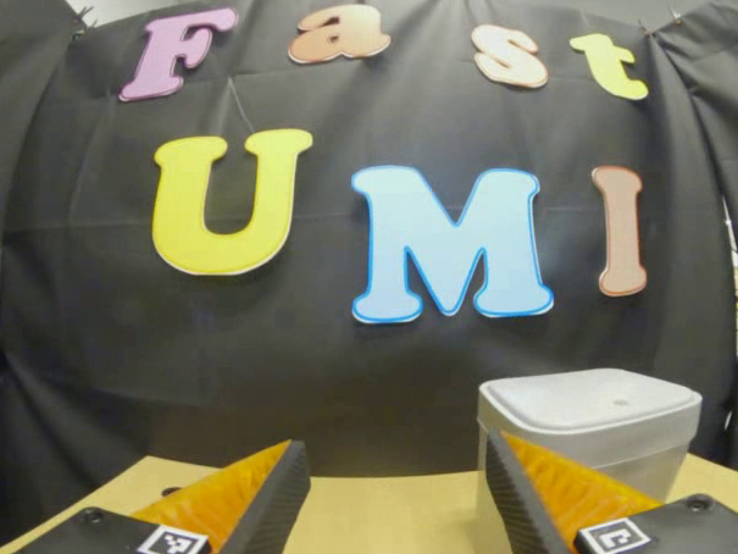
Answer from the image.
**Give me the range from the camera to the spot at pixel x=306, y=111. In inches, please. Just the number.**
30.4

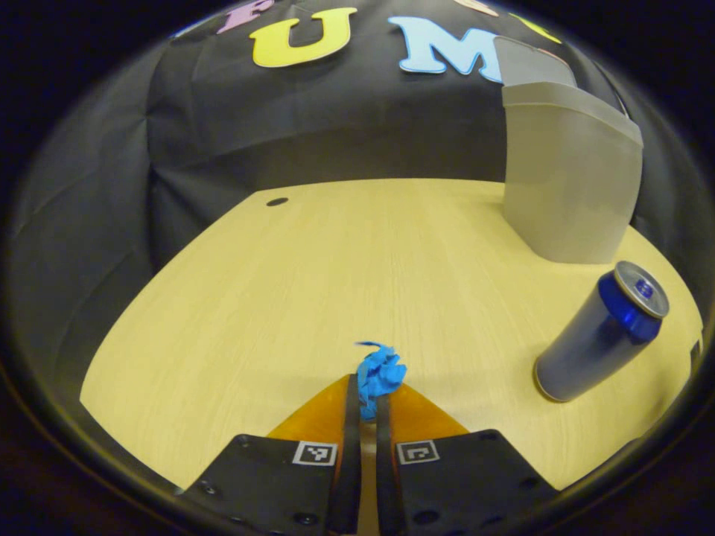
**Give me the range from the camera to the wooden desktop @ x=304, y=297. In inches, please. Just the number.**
10.6

